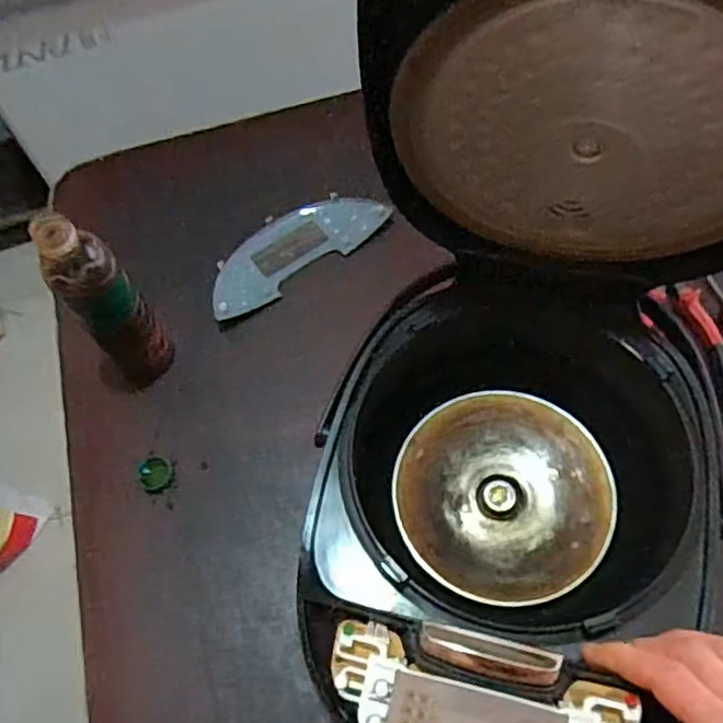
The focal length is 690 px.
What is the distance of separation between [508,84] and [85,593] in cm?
53.2

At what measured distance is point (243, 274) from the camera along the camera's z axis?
2.463 feet

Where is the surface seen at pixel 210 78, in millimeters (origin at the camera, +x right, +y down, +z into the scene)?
(-282, -531, 1285)

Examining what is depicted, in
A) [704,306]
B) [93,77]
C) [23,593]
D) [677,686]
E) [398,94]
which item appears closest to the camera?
[677,686]

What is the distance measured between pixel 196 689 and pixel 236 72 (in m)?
1.105

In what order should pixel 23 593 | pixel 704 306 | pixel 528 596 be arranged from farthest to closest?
1. pixel 23 593
2. pixel 704 306
3. pixel 528 596

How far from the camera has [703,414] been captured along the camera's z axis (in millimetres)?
474

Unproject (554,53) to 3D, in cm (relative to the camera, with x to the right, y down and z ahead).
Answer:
(10.2, -16.2, 36.1)

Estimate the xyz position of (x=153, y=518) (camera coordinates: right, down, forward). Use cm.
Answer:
(-19.0, 14.4, 62.7)

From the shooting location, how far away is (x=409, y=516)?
1.823ft

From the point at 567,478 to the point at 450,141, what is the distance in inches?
11.56

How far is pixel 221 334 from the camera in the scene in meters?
0.720

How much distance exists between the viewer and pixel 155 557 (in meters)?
0.611

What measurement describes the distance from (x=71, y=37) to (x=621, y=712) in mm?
1225

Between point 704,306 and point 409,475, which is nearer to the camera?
point 409,475

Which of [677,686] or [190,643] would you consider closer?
[677,686]

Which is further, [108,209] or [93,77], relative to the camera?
[93,77]

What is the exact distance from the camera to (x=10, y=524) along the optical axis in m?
1.326

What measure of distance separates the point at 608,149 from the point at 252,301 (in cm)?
42.7

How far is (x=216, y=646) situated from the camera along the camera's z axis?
574 mm

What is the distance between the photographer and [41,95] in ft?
3.920

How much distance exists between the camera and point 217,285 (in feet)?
2.439

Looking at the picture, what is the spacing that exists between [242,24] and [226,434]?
91.2 cm
